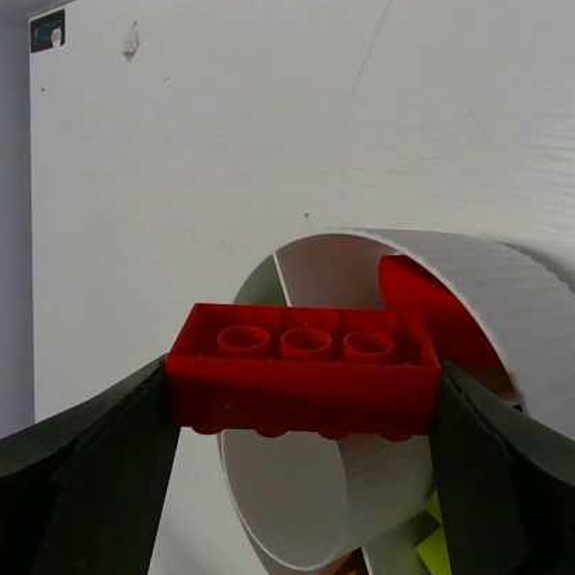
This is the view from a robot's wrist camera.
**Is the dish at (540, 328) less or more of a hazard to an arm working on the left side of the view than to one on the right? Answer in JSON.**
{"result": "less"}

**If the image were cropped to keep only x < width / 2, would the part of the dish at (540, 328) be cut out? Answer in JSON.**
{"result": "yes"}

